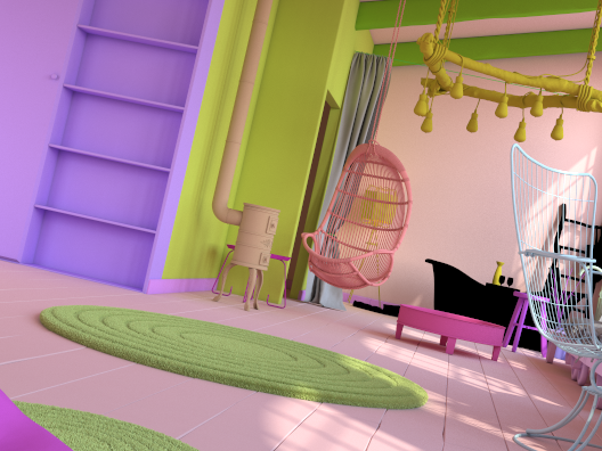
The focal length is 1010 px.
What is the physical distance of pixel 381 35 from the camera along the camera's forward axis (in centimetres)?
1218

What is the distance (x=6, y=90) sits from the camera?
7.68 metres

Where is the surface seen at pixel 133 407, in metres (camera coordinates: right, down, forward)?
(-0.52, 0.57, 3.21)

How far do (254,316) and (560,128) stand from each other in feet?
9.29

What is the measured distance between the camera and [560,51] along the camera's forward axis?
1228 centimetres

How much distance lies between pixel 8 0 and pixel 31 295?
9.91 ft

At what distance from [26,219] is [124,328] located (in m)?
3.22

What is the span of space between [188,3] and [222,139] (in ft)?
4.49

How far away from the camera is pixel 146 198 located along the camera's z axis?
774cm

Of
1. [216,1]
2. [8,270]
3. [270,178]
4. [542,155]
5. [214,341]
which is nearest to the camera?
[214,341]

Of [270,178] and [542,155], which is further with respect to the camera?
[542,155]

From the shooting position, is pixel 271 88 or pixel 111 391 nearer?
pixel 111 391

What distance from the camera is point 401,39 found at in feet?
40.7

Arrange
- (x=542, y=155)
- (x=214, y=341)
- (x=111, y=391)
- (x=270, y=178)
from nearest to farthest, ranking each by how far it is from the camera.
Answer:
(x=111, y=391), (x=214, y=341), (x=270, y=178), (x=542, y=155)

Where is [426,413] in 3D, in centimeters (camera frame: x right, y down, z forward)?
(55, 82, 450)

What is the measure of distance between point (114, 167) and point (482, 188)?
6.00m

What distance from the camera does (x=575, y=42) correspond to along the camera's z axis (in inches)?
483

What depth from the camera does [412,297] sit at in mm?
12589

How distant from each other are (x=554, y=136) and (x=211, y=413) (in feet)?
17.5

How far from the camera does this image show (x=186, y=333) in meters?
5.15

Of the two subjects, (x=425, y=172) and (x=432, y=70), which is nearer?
(x=432, y=70)

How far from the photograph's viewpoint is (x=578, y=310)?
11977mm

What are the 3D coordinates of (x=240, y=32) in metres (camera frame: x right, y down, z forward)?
(-0.52, -1.64, 8.48)
